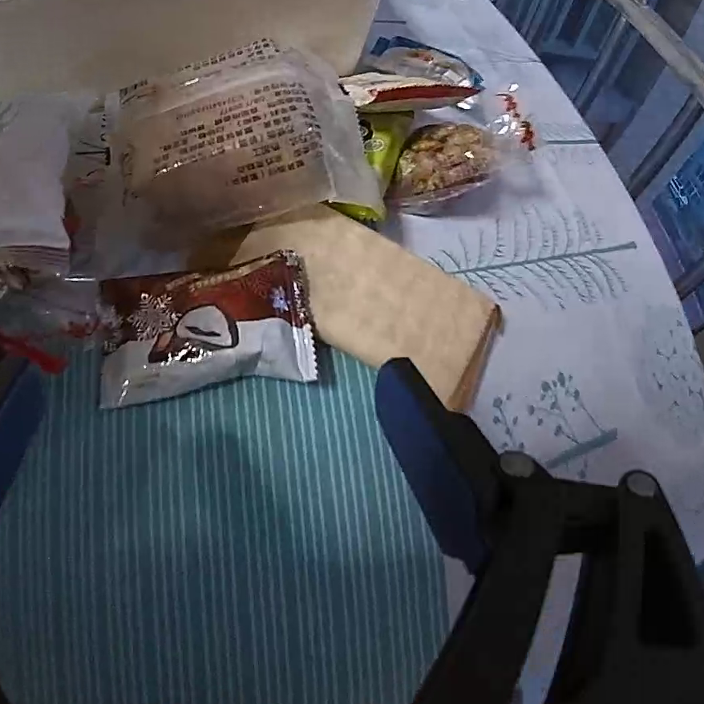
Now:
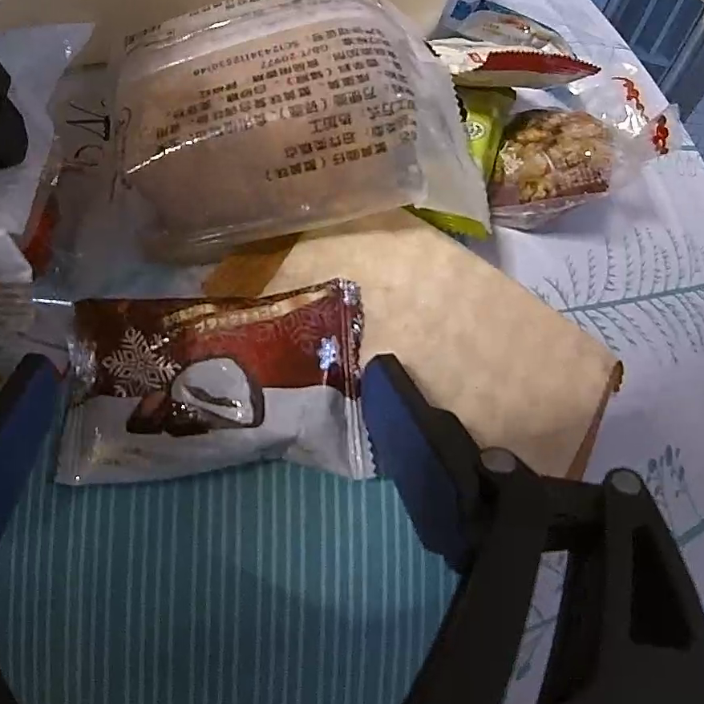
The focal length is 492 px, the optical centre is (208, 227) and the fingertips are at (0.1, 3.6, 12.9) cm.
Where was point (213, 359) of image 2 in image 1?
[202, 307]
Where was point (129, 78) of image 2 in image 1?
[128, 122]
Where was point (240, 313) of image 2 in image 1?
[216, 276]
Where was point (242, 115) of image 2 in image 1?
[209, 147]
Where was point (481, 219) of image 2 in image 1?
[377, 208]
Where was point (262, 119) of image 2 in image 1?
[222, 149]
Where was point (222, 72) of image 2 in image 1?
[194, 117]
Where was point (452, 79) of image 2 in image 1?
[356, 111]
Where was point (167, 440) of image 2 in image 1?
[176, 364]
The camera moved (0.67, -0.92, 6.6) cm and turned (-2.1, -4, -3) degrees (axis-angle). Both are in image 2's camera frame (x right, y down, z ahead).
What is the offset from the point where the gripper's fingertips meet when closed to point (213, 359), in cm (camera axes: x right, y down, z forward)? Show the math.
Same point in image 1: (202, 307)
Lens distortion: small
With the camera's turn undone = (202, 307) rotated by (2.1, 4, 3) degrees = (233, 289)
Disparity in y = 289 - 359 = -70 px
Pixels from centre = 289 - 227 = 62 px
Depth = (focal length * move down - pixels from centre * move ahead) / disparity = (492 * (-0.92) - 62 * 6.6) / (-70) = (-452.64 - 409.2) / (-70) = -861.84 / (-70) = 12.3 cm
Right of the camera = (x - centre x) * depth / focal length = (213 - 208) * 12.3 / 492 = 0.1 cm
Down from the camera = (y - centre y) * depth / focal length = (359 - 227) * 12.3 / 492 = 3.3 cm
Offset = (right, down, depth) - fingertips = (0.1, 3.3, 12.3) - (0.1, 3.6, 12.9) = (0.0, -0.3, -0.6) cm
Between the fingers? yes
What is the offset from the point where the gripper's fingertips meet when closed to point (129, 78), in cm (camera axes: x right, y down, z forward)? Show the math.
Same point in image 1: (128, 122)
Lens distortion: small
With the camera's turn undone = (128, 122) rotated by (2.1, 4, 3) degrees = (168, 101)
Disparity in x = 168 - 129 = 39 px
Pixels from centre = 168 - 208 = -40 px
Depth = (focal length * move right - pixels from centre * move ahead) / disparity = (492 * 0.67 - (-40) * 6.6) / 39 = (329.64 - (-264)) / 39 = 593.64 / 39 = 15.2 cm
Right of the camera ≈ -2.6 cm
Down from the camera ≈ -4.8 cm
Offset = (right, down, depth) - fingertips = (-2.6, -4.8, 15.2) - (0.1, 3.6, 12.9) = (-2.7, -8.4, 2.3) cm
Between the fingers? no
